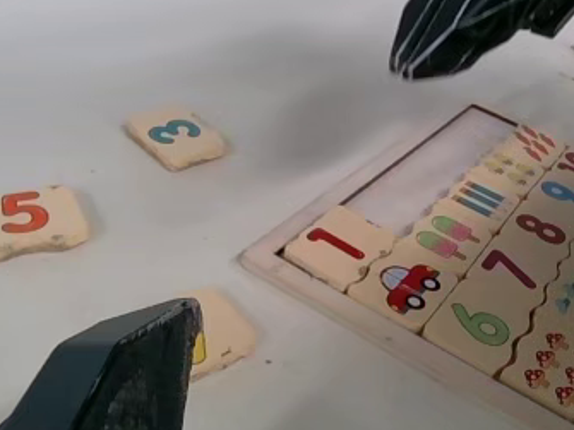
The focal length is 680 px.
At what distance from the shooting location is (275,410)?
18.5 cm

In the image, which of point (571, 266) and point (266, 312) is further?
point (571, 266)

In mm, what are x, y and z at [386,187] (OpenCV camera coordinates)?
(42, -11, 283)

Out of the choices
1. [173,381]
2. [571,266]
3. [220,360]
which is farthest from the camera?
[571,266]

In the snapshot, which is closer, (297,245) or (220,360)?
(220,360)

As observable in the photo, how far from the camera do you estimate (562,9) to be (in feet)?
0.81

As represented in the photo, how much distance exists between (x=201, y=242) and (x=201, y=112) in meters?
0.09

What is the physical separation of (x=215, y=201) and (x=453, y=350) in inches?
4.13

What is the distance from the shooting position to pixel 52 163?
10.29 inches

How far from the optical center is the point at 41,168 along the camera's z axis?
258mm

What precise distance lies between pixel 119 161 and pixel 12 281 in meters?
0.07

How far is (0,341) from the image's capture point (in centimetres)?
19.1

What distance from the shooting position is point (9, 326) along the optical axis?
19.5 cm

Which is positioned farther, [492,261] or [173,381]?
[492,261]

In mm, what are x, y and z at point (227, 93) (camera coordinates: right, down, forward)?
(-28, -58, 330)

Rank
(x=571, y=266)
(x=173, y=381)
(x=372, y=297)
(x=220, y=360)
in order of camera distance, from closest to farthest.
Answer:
(x=173, y=381) < (x=220, y=360) < (x=372, y=297) < (x=571, y=266)

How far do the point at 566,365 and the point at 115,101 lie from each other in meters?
0.21

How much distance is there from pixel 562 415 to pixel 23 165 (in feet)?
0.67

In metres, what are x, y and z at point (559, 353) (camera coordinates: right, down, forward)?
(0.090, 0.046, 0.214)

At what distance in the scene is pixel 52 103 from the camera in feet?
0.97

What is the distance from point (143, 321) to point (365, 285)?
14.7cm

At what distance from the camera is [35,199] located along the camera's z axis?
237 millimetres

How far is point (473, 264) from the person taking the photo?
9.70 inches
